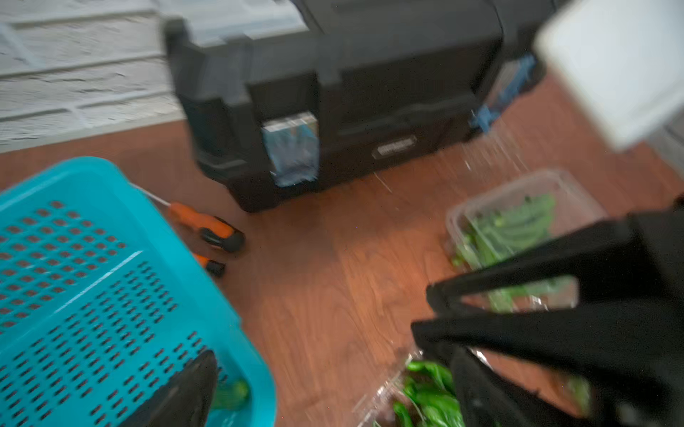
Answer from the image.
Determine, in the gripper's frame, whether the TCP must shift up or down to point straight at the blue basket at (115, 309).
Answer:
down
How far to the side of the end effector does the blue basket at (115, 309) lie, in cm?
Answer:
23.3 left
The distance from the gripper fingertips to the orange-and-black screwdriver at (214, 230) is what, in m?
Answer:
0.219
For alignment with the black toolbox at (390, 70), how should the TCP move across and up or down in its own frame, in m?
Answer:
0.045 right / 0.102 up
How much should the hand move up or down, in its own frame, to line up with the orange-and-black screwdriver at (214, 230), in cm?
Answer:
4.1 down
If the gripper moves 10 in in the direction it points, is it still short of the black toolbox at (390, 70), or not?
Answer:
No
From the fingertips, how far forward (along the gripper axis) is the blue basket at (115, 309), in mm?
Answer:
122
